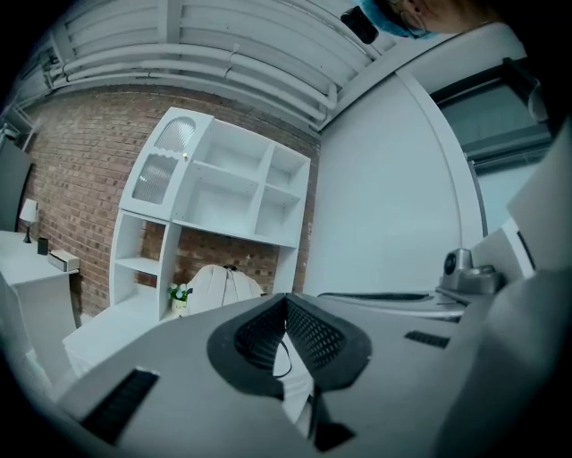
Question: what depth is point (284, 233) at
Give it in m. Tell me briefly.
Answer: Roughly 0.951 m from the viewpoint.

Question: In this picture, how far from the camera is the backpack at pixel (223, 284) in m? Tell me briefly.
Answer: Somewhere near 0.540 m.

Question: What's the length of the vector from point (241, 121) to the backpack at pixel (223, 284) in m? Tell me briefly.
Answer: 1.341 m

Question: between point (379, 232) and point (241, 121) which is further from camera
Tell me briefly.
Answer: Point (241, 121) is more distant.

